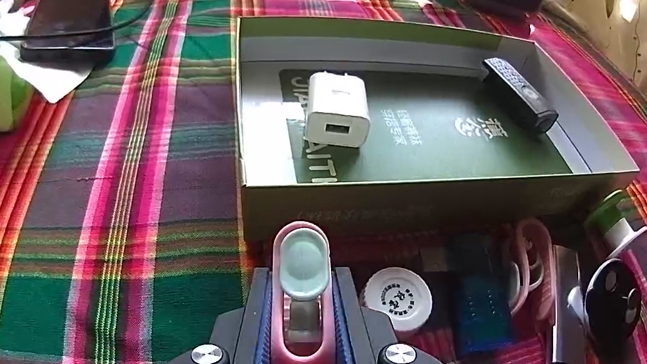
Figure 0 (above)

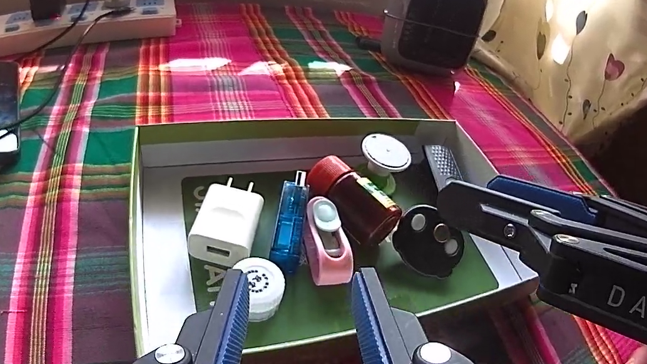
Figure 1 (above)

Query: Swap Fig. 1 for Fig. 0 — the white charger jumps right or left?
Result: Right
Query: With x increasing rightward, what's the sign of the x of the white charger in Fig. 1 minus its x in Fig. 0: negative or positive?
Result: Negative
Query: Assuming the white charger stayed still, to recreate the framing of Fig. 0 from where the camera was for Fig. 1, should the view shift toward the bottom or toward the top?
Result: Toward the bottom
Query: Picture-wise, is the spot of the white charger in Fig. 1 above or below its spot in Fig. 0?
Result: Below
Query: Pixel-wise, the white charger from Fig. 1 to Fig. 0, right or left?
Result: Right
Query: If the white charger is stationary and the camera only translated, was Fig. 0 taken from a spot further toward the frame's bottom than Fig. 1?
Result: Yes
